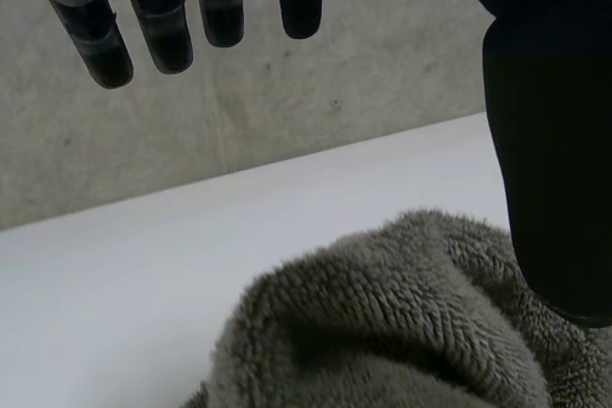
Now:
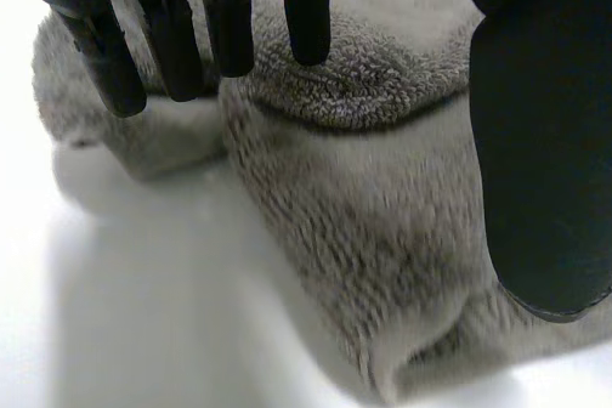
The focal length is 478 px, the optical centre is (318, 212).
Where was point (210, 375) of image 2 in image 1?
out of view
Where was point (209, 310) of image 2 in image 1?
out of view
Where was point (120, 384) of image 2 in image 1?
out of view
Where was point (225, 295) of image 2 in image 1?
out of view
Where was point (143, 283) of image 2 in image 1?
out of view
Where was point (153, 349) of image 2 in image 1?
out of view
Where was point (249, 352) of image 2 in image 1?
out of view
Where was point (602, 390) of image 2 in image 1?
out of view
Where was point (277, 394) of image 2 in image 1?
out of view
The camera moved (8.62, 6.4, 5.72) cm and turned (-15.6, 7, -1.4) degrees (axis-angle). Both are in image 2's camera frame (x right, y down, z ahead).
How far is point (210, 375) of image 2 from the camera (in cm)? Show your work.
In image 1: out of view, so can't triangulate
Estimated depth ≈ 20.5 cm
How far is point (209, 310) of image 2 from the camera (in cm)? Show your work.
In image 1: out of view, so can't triangulate
Estimated depth ≈ 22.6 cm
